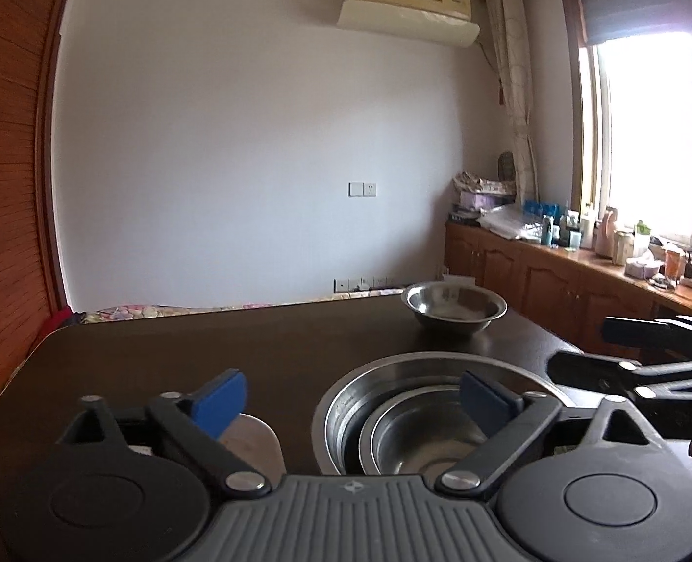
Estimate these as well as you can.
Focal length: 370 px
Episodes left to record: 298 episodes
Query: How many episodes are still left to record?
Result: 298 episodes
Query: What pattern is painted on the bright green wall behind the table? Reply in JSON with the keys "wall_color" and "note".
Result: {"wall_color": "pale white or grey", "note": "The wall behind the table is not bright green, and it is plain with no painted pattern."}
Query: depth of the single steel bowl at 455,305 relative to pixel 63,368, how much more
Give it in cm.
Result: 14.3 cm
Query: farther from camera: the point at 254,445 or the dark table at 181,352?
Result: The dark table
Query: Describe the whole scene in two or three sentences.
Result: A dark table stands in a room with a plain pale wall, and several shiny metal bowls sit on it. A black gripper with blue pads reaches in from the bottom of the view. On the right, a wooden cabinet under a bright window is crowded with bottles, jars and other household items.
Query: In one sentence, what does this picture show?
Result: A black gripper is held over a dark table with metal bowls on it, in a room with a window and a cluttered wooden cabinet.
